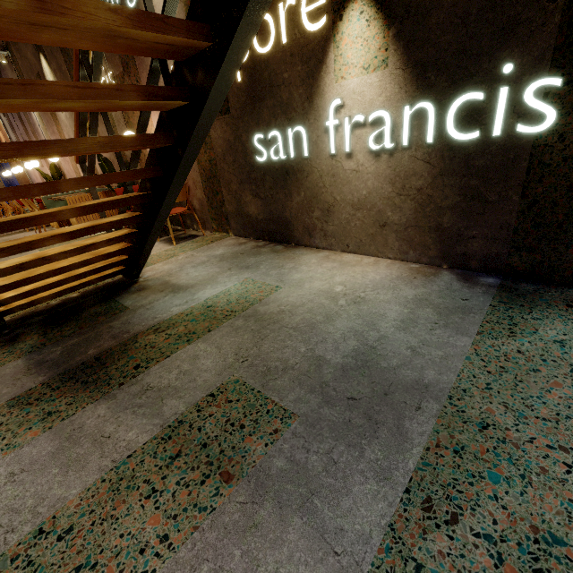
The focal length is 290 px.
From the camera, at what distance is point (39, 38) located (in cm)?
95

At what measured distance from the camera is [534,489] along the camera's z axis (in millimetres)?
977

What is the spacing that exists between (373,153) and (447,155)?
614 mm

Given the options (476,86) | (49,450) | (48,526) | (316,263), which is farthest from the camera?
(316,263)

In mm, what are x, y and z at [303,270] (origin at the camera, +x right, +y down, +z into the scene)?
(169, -160, 2924)

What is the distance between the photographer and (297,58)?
271cm

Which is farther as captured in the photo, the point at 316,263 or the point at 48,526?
the point at 316,263

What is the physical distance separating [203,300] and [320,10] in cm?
267

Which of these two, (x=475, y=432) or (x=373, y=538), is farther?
(x=475, y=432)

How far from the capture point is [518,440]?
1.13m

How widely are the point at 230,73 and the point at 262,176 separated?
93.5 inches

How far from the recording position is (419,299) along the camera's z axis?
2156 millimetres

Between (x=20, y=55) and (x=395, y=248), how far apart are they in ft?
35.8

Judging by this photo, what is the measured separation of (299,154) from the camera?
3.12m

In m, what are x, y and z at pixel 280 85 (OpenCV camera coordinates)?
(-0.06, -2.06, 2.94)

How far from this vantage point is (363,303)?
2209mm

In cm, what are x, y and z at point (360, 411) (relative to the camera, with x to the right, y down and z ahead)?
(35, 58, 134)

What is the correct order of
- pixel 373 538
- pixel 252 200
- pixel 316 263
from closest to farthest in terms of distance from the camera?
pixel 373 538 → pixel 316 263 → pixel 252 200

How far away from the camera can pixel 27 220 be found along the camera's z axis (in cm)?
161

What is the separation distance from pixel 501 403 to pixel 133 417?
1.77m

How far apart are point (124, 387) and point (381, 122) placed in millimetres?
2774

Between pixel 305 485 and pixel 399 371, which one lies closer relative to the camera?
pixel 305 485

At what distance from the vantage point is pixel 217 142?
3.90 meters
